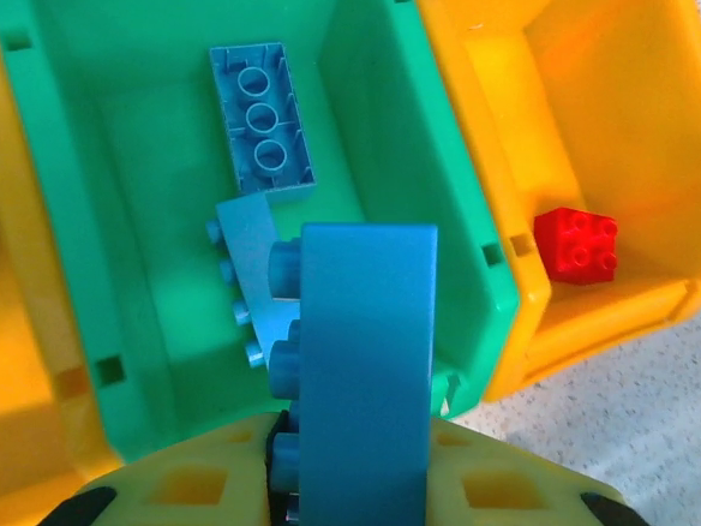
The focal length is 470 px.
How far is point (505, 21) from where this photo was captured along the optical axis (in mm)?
242

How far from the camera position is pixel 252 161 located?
189 millimetres

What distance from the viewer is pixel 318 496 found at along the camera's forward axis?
0.222 feet

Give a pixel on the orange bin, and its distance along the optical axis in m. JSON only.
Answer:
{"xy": [484, 137], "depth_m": 0.148}

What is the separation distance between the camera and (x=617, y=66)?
0.214m

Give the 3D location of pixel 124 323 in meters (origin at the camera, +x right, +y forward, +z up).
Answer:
(-0.058, 0.117, -0.015)

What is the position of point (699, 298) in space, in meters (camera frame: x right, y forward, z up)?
(0.154, 0.208, -0.016)

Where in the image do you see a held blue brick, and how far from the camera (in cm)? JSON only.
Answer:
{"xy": [364, 377], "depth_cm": 6.7}

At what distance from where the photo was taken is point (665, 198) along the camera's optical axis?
0.209 m

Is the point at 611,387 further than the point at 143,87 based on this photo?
Yes

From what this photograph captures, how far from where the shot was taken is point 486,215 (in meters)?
0.145

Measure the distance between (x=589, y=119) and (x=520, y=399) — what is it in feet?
0.467

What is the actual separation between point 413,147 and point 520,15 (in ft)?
0.453

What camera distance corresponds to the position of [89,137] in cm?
14.6

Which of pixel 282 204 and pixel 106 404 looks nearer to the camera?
pixel 106 404

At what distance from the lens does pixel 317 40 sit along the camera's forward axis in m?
0.203

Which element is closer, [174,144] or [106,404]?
[106,404]

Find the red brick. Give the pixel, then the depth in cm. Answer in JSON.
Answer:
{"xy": [576, 245], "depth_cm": 22.0}

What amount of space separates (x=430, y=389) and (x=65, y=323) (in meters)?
0.093

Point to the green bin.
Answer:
[136,293]

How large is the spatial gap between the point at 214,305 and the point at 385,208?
0.082 meters
